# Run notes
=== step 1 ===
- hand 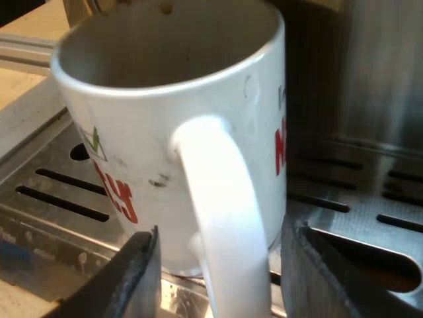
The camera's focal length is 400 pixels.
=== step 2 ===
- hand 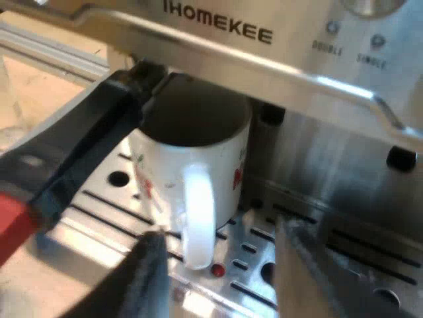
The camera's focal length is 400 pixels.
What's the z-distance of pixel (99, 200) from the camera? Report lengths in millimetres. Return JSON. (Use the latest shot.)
{"answer_mm": 346}
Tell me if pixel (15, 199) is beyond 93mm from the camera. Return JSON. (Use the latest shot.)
{"answer": true}
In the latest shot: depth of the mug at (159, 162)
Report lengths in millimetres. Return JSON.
{"answer_mm": 263}
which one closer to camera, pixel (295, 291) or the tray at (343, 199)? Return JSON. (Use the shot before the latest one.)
{"answer": "pixel (295, 291)"}
